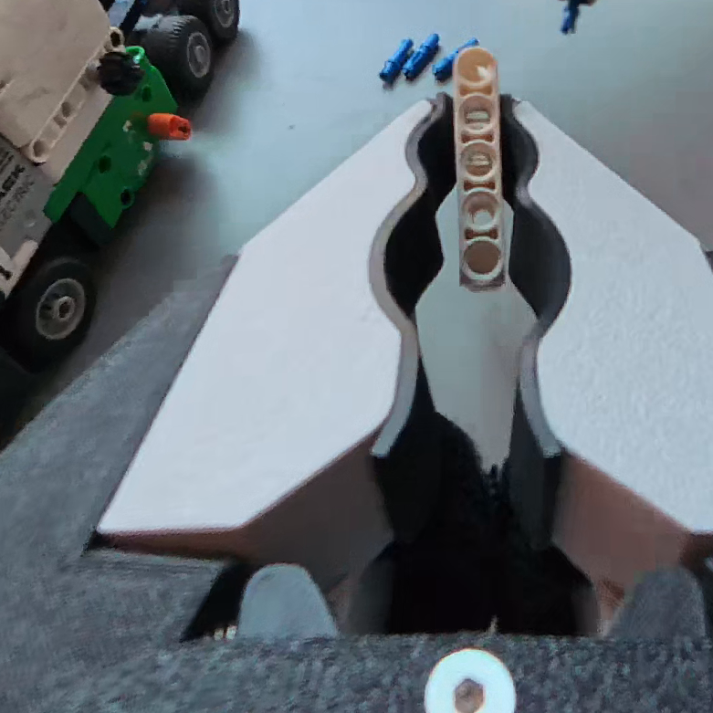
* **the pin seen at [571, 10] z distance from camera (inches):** 8.7
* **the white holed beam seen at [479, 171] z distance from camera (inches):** 4.5
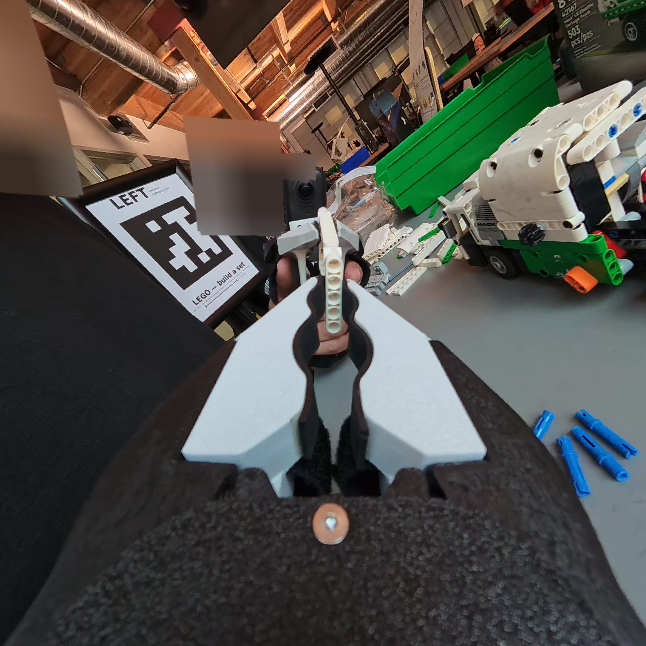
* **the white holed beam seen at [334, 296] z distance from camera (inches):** 5.3
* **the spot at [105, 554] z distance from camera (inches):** 2.1
